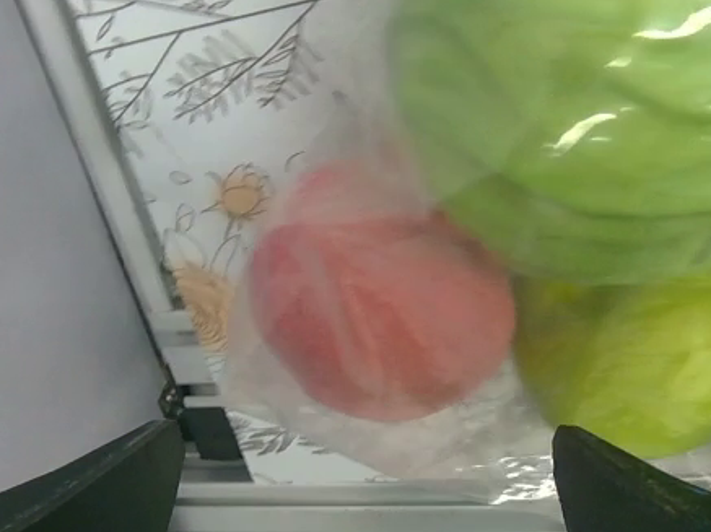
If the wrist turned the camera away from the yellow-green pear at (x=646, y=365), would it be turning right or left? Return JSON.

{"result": "left"}

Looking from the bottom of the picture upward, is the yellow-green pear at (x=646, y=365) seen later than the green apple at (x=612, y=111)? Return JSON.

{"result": "no"}

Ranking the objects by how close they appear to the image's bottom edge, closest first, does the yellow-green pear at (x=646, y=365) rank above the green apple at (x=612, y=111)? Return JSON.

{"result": "yes"}

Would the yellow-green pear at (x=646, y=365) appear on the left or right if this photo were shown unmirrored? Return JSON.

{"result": "right"}

